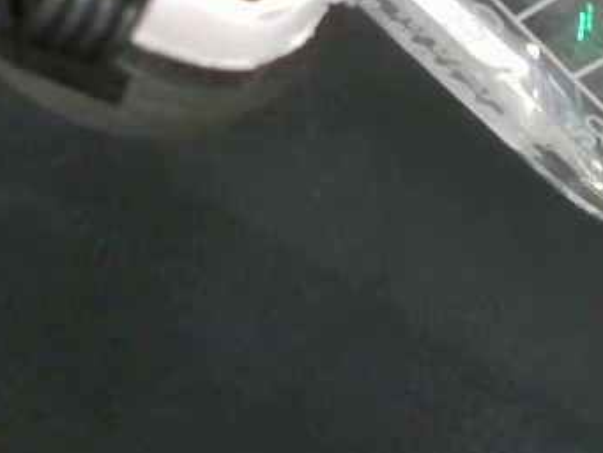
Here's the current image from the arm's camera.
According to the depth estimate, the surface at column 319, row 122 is twenty-five centimetres from the camera.
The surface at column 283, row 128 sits twenty-five centimetres from the camera.
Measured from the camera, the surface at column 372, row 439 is twenty-five centimetres away.
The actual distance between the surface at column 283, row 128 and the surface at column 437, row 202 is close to four centimetres.
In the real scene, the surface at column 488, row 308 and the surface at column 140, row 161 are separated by nine centimetres, point to point.
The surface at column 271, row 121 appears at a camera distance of twenty-five centimetres.
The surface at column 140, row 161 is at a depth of twenty-four centimetres.
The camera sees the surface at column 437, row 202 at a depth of twenty-six centimetres.
